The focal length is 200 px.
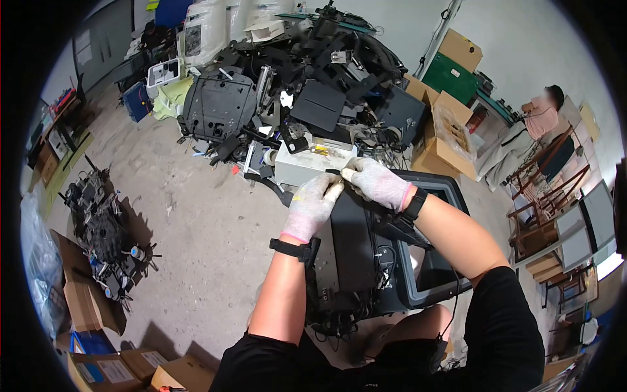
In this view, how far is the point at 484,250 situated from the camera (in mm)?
262

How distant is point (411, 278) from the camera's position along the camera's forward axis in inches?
16.76

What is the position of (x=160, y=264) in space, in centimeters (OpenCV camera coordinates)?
(-89.2, 30.1, 77.8)

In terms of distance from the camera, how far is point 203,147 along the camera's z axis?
1.161 meters

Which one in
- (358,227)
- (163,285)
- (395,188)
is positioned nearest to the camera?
(395,188)

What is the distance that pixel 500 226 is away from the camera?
1347mm

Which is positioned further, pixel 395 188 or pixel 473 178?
pixel 473 178

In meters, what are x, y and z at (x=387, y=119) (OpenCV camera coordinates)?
(0.497, -0.717, 1.446)

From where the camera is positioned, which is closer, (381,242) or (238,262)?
(381,242)

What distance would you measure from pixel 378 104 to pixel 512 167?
60.24 inches

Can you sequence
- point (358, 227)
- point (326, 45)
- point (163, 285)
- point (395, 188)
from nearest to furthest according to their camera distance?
point (395, 188) → point (358, 227) → point (163, 285) → point (326, 45)

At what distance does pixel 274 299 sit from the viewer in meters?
0.322

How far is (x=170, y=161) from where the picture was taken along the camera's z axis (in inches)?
42.68

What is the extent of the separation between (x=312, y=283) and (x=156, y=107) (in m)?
2.065

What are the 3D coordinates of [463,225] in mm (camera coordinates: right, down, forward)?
(233, 27, 281)

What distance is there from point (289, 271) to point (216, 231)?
78.6cm

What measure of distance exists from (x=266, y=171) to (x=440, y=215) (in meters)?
1.015

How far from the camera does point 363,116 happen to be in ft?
4.608

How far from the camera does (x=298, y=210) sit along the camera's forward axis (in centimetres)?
37.3

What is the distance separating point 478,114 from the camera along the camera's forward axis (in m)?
1.481

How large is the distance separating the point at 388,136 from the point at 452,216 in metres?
1.248

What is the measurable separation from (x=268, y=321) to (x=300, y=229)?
0.590 feet
